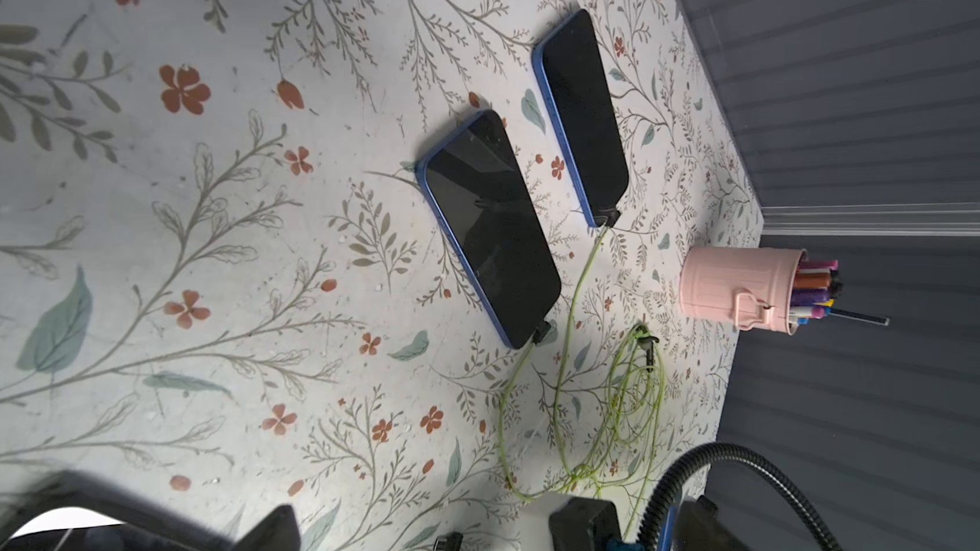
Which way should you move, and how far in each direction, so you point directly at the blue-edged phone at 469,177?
0.8 centimetres left, 4.2 centimetres up.
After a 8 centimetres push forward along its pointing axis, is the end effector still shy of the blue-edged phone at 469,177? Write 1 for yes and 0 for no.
1
